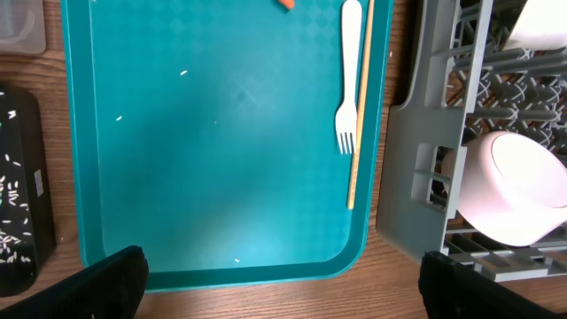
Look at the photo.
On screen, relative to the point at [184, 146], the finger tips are lower.
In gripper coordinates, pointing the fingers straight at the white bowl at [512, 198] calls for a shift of 203 mm to the right and 70 mm down.
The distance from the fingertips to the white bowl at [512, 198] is 257 mm.
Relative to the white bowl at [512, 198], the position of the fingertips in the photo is lower.
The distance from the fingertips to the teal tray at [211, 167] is 220 mm.
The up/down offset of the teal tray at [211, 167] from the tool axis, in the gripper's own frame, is 67 mm down.
